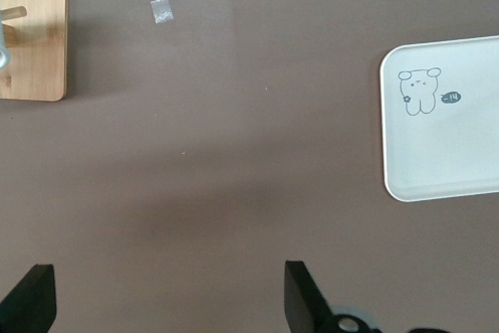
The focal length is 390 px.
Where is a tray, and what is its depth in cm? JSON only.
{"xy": [449, 90], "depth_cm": 53.6}
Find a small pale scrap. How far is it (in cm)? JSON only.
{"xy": [161, 8], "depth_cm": 51.7}
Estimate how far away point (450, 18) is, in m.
0.526
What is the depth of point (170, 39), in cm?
52.2
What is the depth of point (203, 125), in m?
0.537
